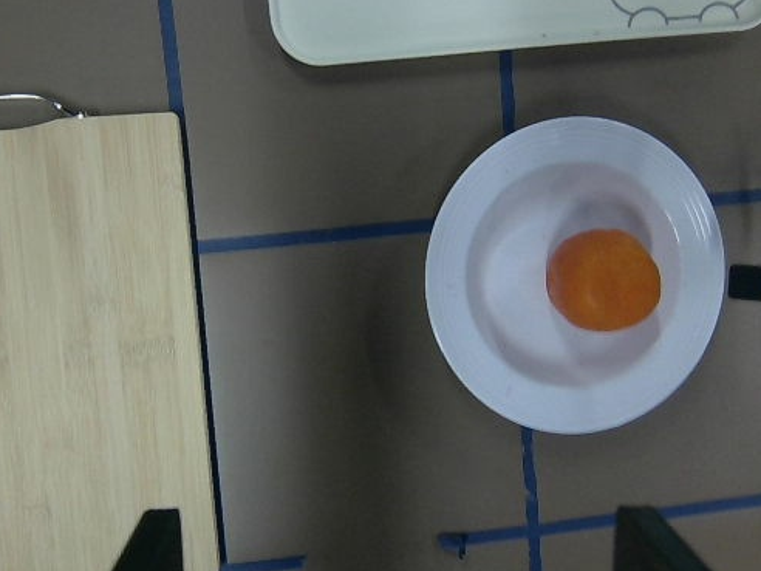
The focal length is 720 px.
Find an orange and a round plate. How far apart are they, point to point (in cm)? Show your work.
Orange: pixel (602, 277), depth ≈ 47.6 cm
Round plate: pixel (565, 177), depth ≈ 51.7 cm
Offset in the image plane ≈ 7.3 cm
Depth offset = 51.7 - 47.6 = 4.1 cm
Straight-line distance = √(offset in the image plane² + depth offset²) = √(7.3² + 4.1²) = 8.4 cm
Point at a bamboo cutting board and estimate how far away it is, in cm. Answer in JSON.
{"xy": [17, 316], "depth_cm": 50.3}
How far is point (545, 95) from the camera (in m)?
0.533
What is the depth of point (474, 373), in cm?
51.1
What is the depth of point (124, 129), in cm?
50.2
